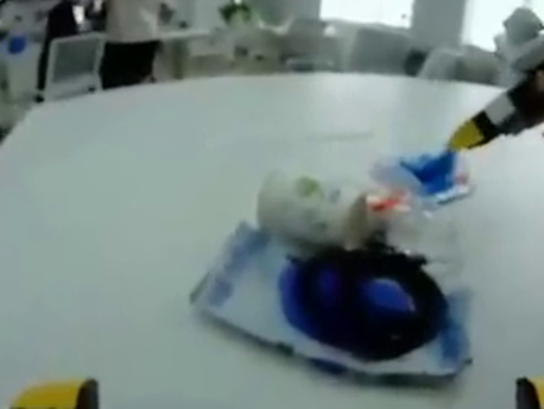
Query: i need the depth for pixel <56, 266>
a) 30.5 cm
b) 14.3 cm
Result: a
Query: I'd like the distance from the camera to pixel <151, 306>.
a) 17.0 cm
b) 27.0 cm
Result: b
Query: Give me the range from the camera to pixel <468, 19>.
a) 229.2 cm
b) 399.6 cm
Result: a
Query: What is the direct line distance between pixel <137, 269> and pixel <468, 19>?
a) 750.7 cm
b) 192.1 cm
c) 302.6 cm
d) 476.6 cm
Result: c
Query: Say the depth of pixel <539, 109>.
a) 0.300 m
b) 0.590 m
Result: a
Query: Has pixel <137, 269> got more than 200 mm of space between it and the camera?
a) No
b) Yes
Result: b
